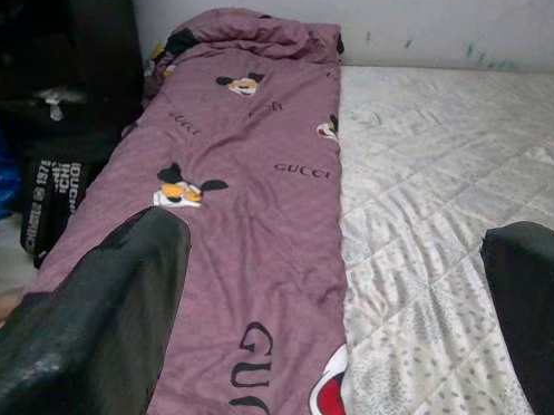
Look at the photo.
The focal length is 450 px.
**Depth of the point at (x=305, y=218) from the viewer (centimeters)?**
approximately 70.9cm

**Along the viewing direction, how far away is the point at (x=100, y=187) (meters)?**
approximately 0.802m

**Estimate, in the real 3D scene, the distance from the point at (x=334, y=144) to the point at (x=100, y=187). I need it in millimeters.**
approximately 440mm

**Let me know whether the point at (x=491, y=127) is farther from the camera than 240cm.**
nope

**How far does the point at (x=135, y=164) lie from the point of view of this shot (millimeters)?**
approximately 847mm

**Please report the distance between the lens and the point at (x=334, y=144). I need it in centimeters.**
approximately 89.8cm

